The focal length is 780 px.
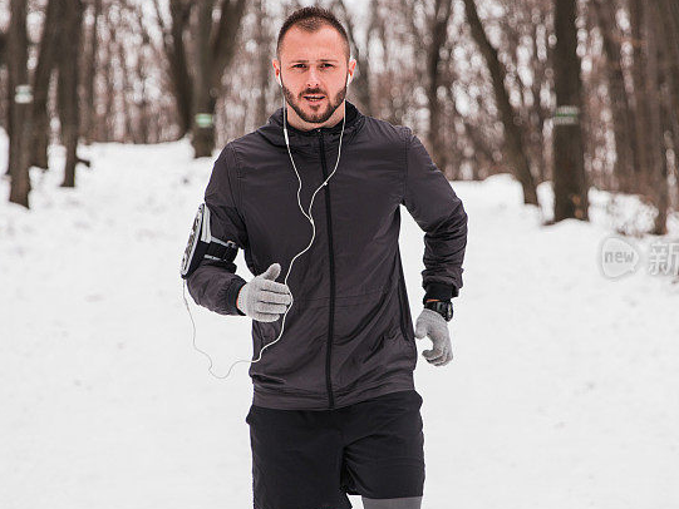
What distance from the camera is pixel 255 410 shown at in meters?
2.36

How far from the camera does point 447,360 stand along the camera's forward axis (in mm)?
2494

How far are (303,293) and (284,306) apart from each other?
0.58 ft

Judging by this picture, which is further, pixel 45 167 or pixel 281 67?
pixel 45 167

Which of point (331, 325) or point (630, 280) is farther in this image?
point (630, 280)

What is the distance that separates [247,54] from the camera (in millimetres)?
35348

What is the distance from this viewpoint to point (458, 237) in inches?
99.0

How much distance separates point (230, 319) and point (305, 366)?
5052mm

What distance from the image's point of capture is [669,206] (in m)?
12.2

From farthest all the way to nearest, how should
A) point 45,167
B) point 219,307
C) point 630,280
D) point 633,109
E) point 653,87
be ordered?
point 633,109 → point 45,167 → point 653,87 → point 630,280 → point 219,307

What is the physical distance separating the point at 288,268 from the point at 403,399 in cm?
52

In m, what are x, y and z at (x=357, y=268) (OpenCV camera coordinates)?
(0.05, 0.04, 2.26)

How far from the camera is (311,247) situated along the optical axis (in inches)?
88.6

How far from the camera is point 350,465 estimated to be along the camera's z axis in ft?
7.58

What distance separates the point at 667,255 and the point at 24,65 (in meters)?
8.69

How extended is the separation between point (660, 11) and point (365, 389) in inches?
273

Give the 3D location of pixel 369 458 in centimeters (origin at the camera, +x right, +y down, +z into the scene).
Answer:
(9, 59, 226)

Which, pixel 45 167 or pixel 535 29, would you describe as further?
pixel 535 29

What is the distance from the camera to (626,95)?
61.5 ft

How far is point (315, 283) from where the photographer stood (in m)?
2.26

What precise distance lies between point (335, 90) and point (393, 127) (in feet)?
0.79

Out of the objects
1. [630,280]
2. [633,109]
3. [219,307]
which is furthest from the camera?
[633,109]

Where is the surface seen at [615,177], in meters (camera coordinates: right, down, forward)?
(5.71, -1.59, 15.79)
